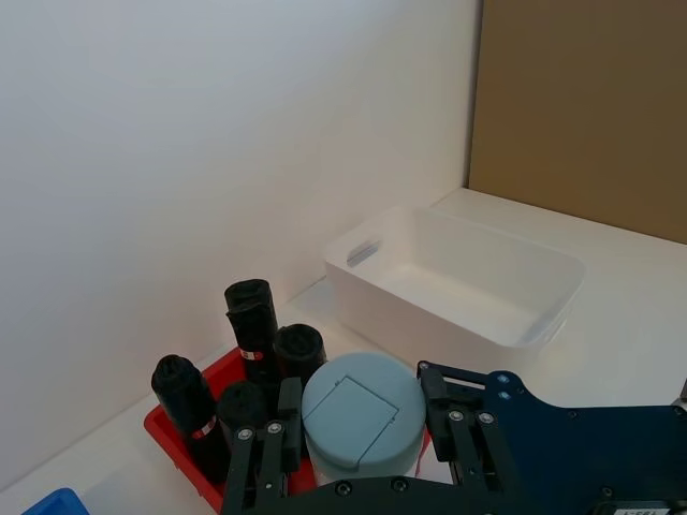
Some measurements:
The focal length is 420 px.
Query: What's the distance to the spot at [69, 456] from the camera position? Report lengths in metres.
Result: 0.461
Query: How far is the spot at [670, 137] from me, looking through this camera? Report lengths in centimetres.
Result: 64.5
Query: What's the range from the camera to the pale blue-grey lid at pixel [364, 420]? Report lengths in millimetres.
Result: 162
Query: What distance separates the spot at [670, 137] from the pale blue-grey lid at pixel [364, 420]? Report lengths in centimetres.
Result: 73.1
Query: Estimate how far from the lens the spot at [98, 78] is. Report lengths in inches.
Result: 14.7
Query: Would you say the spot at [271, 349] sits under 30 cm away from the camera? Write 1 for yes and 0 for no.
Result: 0
